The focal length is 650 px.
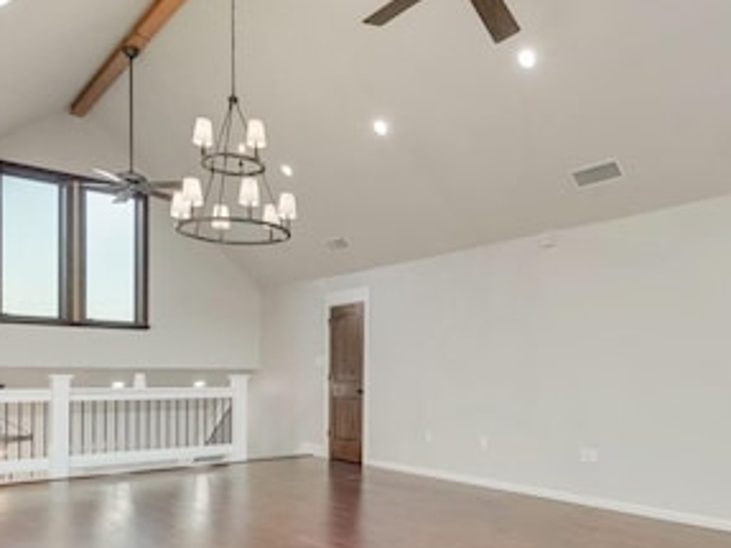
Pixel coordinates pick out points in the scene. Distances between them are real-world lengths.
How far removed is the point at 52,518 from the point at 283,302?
16.8 feet

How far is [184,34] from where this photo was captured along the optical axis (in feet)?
20.7

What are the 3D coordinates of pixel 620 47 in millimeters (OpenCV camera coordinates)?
(1642, -1399, 4307)

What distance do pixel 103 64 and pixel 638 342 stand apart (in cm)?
591

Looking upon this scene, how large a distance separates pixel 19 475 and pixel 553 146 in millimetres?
6608

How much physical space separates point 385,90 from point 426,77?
47 cm

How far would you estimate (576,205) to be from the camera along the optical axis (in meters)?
5.77

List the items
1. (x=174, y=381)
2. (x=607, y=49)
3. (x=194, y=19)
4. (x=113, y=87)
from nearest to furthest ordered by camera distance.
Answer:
(x=607, y=49), (x=194, y=19), (x=113, y=87), (x=174, y=381)

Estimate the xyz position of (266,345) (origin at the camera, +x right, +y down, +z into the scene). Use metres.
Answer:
(-1.47, 1.17, 10.06)

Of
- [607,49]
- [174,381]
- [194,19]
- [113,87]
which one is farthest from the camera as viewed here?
[174,381]

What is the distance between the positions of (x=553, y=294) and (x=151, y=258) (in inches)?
221

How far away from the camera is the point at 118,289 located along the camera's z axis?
903 cm

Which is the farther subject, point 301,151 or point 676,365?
point 301,151

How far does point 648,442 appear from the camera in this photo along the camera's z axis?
5.15 m

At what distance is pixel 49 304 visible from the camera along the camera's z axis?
8568mm

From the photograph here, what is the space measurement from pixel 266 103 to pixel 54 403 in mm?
3861

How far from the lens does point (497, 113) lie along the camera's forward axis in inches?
208

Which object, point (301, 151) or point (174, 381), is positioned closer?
point (301, 151)

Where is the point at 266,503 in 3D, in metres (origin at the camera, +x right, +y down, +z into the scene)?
(-0.87, 2.09, 5.68)

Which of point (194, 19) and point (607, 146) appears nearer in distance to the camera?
point (607, 146)

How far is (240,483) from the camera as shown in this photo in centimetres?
675

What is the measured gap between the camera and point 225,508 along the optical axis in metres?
5.47

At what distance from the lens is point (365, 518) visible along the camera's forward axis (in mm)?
5051
